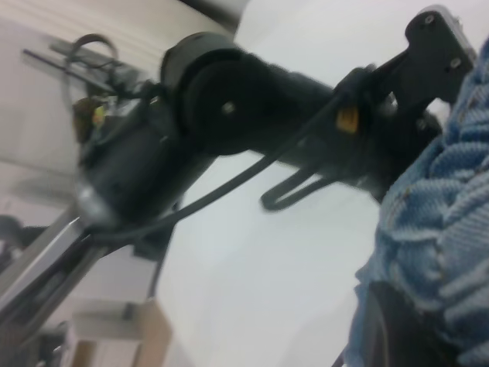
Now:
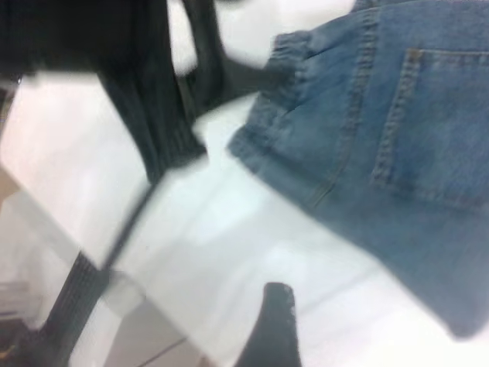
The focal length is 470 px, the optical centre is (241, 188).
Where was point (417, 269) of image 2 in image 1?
out of view
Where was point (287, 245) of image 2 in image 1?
out of view
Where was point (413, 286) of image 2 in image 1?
out of view
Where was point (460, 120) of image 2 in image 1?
out of view
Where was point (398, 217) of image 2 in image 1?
out of view
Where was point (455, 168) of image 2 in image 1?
out of view
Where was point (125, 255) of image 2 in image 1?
out of view
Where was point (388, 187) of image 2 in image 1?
out of view
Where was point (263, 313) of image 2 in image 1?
on the gripper
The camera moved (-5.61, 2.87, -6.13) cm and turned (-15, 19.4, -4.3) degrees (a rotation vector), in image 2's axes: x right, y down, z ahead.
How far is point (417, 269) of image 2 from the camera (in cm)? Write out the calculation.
In image 1: out of view, so can't triangulate
Estimated depth ≈ 41.1 cm
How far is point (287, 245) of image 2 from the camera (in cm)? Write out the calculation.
In image 1: out of view, so can't triangulate
Estimated depth ≈ 51.8 cm
